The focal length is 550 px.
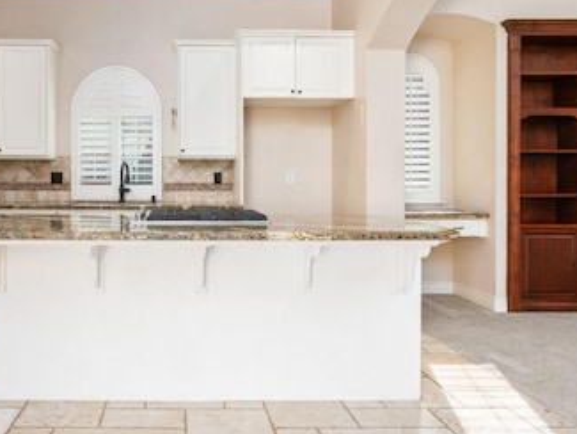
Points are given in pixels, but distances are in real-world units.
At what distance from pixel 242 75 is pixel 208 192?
117 cm

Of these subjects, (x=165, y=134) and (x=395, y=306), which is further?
(x=165, y=134)

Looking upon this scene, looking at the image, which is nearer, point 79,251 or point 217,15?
point 79,251

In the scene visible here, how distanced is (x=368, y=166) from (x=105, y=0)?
9.48 ft

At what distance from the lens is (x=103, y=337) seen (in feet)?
8.97

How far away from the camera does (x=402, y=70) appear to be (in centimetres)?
475

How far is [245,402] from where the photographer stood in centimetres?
289

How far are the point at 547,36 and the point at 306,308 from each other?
3.87 metres

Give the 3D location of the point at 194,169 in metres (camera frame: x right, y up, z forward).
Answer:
(-0.92, 0.45, 5.18)

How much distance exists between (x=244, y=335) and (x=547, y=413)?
155 cm

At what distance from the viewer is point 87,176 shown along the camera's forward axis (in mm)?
4925

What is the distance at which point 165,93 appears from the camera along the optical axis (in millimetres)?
5084

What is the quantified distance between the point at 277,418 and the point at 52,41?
3.79 m

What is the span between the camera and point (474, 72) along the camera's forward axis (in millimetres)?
5630

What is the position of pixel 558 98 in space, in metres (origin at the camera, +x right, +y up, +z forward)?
(2.46, 1.13, 5.73)

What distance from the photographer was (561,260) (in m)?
5.46

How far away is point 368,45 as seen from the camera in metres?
4.59

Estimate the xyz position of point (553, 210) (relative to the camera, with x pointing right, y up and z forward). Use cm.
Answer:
(242, 8, 580)

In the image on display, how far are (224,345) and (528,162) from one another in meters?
4.07

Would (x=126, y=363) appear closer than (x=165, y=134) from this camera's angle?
Yes

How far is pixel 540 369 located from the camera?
3.83 metres
